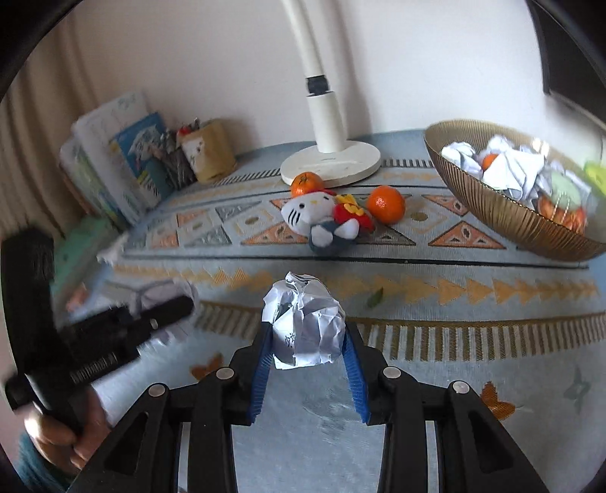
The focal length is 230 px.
How far away from the viewer does the spot at (183, 306) sit?
=> 14.4 cm
Estimate depth: the spot at (115, 252).
=> 32.8 cm
Looking at this photo, what's the depth of the spot at (164, 208)?
=> 38.2 cm
